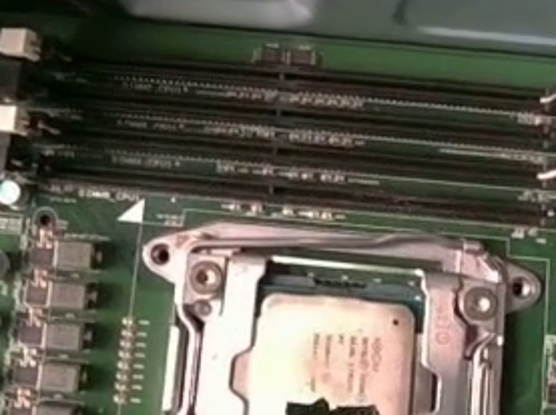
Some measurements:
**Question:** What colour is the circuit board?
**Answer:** The circuit board is green.

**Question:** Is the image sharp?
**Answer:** No, it's rather blurry.

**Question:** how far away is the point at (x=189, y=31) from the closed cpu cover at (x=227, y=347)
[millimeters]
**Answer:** around 85 mm

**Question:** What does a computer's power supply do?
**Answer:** It converts mains electricity into the lower DC voltages the components need.

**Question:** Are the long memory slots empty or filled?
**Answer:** The long memory slots look empty.

